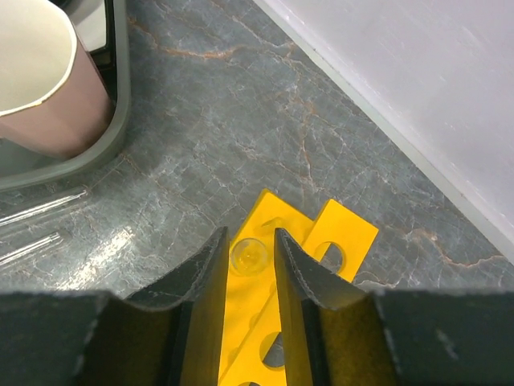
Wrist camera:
1. Which side would I find the point at (x=347, y=229) on relative to my fingers, left or right? Answer in a sentence.
To center on the point at (x=347, y=229), the arm must translate right.
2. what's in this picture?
a dark gripper is over a grey marbled surface with yellow pieces that have round holes, near a dark grey tray holding a pinkish cup, with some clear rods and a white panel off to the sides.
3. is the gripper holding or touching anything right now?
it seems to have a small, round, see-through yellowish thing between its fingertips.
4. Going 0.01 m along the direction the fingers point: short of the point at (x=347, y=229) still?
yes
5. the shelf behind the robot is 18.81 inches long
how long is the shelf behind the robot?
it's 18.81 inches long.
